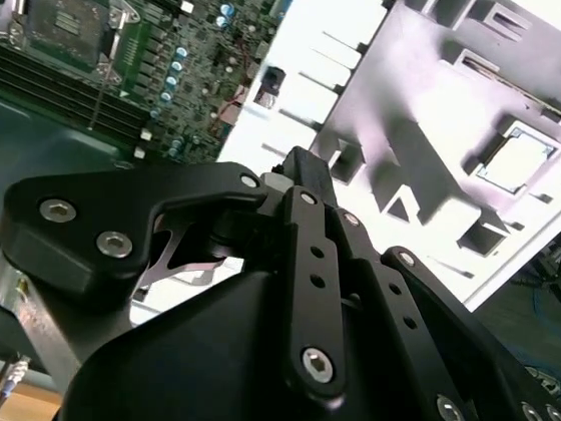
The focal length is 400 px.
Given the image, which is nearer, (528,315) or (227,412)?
(227,412)

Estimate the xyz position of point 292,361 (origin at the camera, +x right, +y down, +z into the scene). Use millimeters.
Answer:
(2, 24, 64)

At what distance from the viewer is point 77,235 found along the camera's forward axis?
0.238 feet

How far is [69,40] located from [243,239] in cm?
29.6

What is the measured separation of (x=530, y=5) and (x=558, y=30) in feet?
0.108

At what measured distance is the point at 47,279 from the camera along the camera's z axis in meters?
0.072

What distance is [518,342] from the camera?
1.770m

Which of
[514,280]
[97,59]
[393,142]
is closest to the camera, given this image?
[97,59]

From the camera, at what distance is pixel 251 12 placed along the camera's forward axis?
302 mm

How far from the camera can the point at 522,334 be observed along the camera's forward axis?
1740 millimetres

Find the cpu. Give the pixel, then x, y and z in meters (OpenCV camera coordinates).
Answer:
[516,160], at (0.217, -0.046, 0.364)

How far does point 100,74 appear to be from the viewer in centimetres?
32.9

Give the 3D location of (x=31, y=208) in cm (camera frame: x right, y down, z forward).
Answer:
(-4.6, 0.0, 7.3)

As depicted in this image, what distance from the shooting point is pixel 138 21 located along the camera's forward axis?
306 mm

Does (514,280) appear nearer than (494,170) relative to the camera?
No

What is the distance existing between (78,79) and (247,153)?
0.220 meters

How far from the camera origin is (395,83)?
1.125 feet

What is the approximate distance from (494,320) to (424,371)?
1.887 meters
